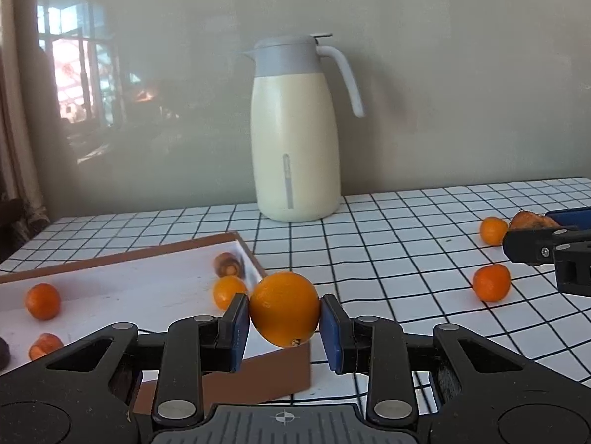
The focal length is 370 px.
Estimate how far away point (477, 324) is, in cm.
29.5
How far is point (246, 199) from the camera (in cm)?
70.0
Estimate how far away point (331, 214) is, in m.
0.576
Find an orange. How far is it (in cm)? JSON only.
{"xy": [284, 309], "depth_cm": 14.2}
